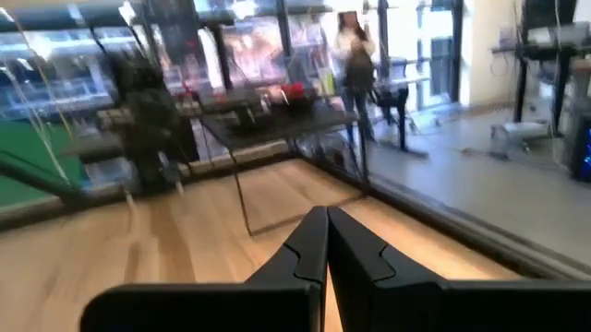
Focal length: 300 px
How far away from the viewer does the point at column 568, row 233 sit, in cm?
173.8 centimetres.
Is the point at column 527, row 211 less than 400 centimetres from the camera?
Yes.
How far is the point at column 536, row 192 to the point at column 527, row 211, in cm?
33.6 centimetres.
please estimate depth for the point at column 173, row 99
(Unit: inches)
21.8 inches.
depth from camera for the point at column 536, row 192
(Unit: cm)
221.8 centimetres.
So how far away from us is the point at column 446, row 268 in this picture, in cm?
35.2 centimetres.
